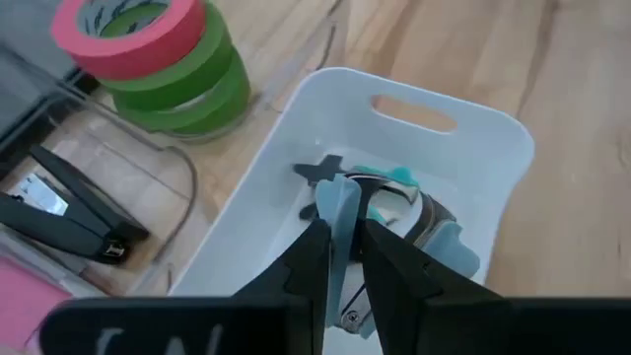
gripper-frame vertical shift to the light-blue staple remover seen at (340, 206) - 1.1 cm up.
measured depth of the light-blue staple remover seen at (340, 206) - 10.8 cm.
